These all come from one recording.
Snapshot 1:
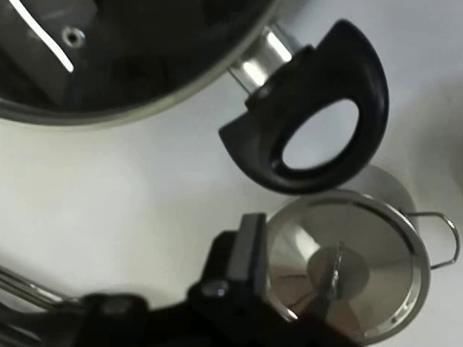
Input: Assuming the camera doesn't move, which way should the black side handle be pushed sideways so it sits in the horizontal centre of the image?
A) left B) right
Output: A
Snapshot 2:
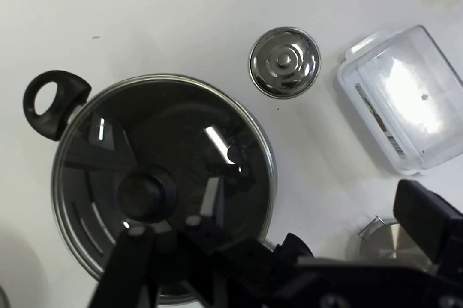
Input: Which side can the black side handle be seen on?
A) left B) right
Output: A
